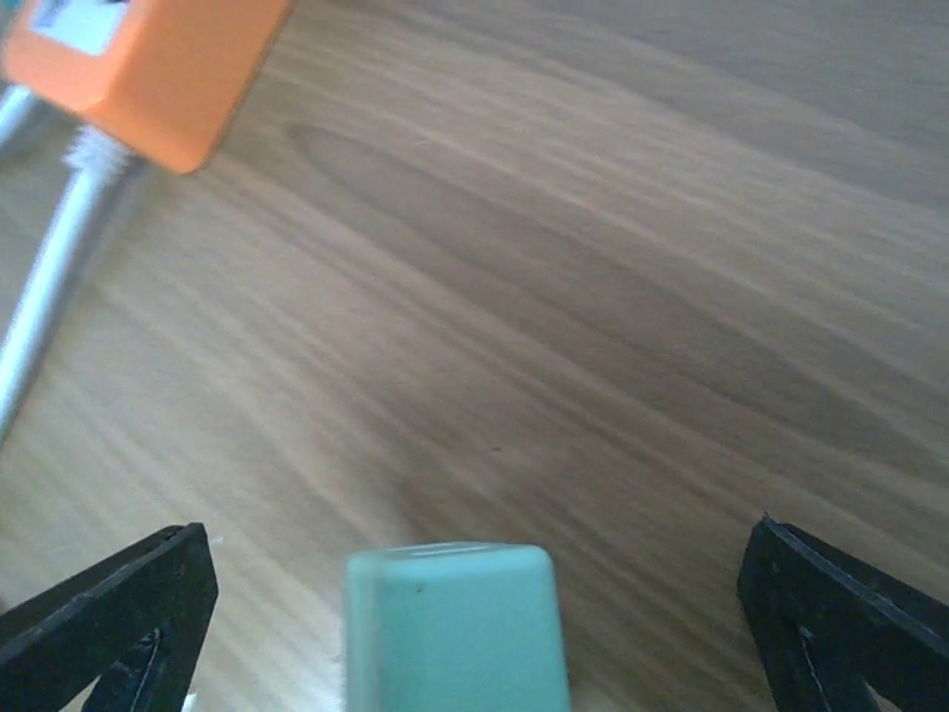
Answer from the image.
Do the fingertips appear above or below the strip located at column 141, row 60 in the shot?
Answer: Below
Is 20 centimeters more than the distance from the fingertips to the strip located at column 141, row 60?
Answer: Yes
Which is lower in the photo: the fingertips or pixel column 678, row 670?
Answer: Pixel column 678, row 670
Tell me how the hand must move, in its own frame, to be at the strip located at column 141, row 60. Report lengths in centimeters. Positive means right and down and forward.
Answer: -7.9, -7.5, 8.0
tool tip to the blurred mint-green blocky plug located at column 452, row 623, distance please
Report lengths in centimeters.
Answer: 2.2
